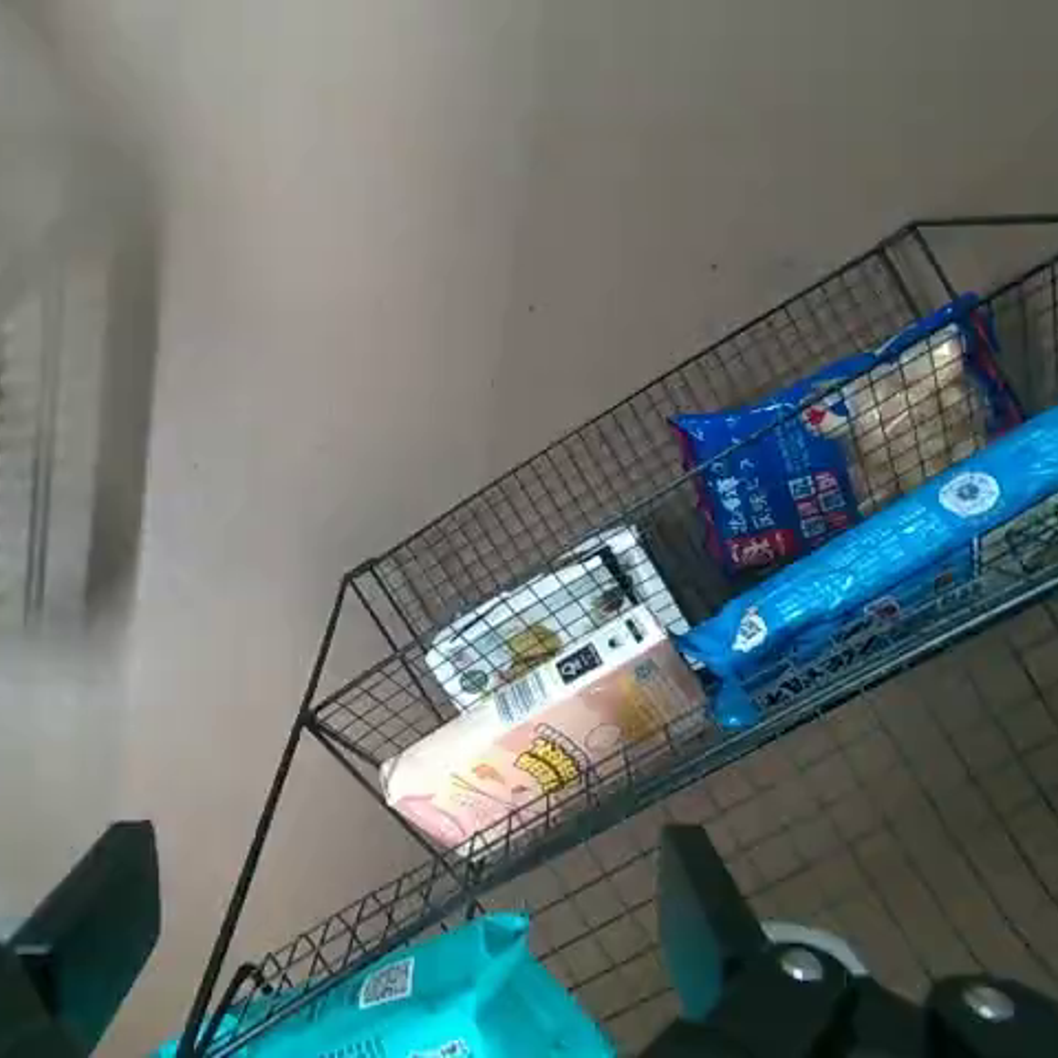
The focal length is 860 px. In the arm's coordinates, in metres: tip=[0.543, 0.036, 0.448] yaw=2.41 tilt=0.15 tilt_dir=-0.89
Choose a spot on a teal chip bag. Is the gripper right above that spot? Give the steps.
Teal chip bag: pixel (466, 992)
Where the gripper would land: (542, 555)
Error right in the picture ≈ 0.000 m
Error up in the picture ≈ -0.073 m
Picture right, in the arm's axes = (cos(yaw), sin(yaw)) = (cos(2.41), sin(2.41)) = (-0.744, 0.668)
Picture up, in the arm's axes = (-sin(yaw), cos(yaw)) = (-0.668, -0.744)
Move = error right × picture right + error up × picture up = 0.000 × (-0.744, 0.668) + (-0.073) × (-0.668, -0.744) = (0.049, 0.054) m
New position = tip + move = (0.543, 0.036) + (0.049, 0.054) = (0.592, 0.090) m
Length of the move = √(0.049² + 0.054²) = 0.073 m
Lined up (within 0.02 m)? 0.073 ≥ 0.02, so no
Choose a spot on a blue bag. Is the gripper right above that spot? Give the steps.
Blue bag: pixel (895, 556)
Where the gripper would land: (542, 555)
Error right in the picture ≈ 0.161 m
Error up in the picture ≈ 0.022 m
Picture right, in the arm's axes = (cos(yaw), sin(yaw)) = (cos(2.41), sin(2.41)) = (-0.744, 0.668)
Picture up, in the arm's axes = (-sin(yaw), cos(yaw)) = (-0.668, -0.744)
Move = error right × picture right + error up × picture up = 0.161 × (-0.744, 0.668) + 0.022 × (-0.668, -0.744) = (-0.134, 0.091) m
New position = tip + move = (0.543, 0.036) + (-0.134, 0.091) = (0.409, 0.127) m
Length of the move = √((-0.134)² + 0.091²) = 0.162 m
Lined up (within 0.02 m)? 0.162 ≥ 0.02, so no
